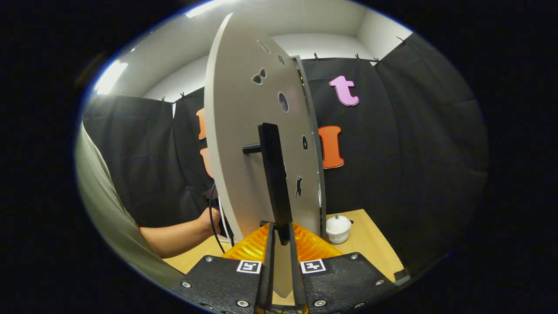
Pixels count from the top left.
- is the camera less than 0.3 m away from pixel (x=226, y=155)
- yes
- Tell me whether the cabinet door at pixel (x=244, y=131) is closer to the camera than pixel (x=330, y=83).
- yes
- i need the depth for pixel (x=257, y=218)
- About 13.3 cm from the camera.
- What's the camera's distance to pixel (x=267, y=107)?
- Approximately 17.5 cm.
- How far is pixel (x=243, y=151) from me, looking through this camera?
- Pixel (x=243, y=151) sits about 12.8 cm away.
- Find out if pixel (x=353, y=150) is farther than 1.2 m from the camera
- no
